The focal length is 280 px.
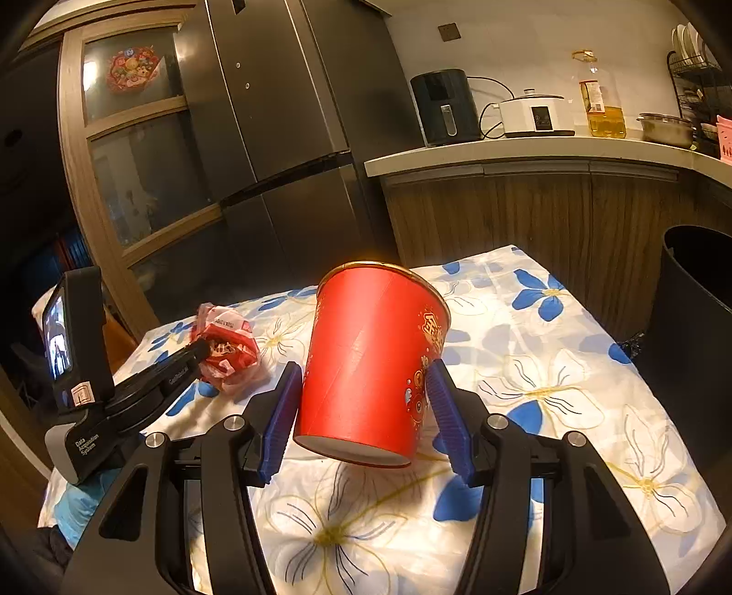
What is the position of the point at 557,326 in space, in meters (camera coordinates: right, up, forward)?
(0.187, -0.028, 0.230)

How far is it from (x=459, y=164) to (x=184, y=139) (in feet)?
3.97

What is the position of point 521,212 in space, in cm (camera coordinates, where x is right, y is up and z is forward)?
(41.1, 22.4, 64.5)

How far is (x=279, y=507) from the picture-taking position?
0.455 feet

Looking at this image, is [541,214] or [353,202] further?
[353,202]

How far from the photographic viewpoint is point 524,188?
608 millimetres

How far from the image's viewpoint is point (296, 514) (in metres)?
0.13

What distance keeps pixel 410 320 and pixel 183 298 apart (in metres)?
1.26

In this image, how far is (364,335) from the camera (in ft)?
0.35

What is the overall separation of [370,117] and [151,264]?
102.2cm

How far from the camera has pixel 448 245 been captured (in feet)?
2.68

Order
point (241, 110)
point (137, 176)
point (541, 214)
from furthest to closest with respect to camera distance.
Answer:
1. point (137, 176)
2. point (241, 110)
3. point (541, 214)

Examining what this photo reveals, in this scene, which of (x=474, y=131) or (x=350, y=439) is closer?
(x=350, y=439)

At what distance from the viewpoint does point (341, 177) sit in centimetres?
73.0

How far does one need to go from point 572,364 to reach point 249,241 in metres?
1.17

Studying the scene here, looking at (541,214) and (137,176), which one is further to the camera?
(137,176)

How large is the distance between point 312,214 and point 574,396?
0.83m

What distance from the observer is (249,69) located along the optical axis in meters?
0.63

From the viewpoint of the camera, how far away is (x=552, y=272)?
0.68 metres

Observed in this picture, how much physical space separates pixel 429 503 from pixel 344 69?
3.293 ft

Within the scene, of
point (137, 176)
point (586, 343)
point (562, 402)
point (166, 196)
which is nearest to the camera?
point (562, 402)

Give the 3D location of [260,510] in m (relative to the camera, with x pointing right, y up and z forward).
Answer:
(-0.069, -0.139, 0.137)

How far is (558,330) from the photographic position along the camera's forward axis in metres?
0.23
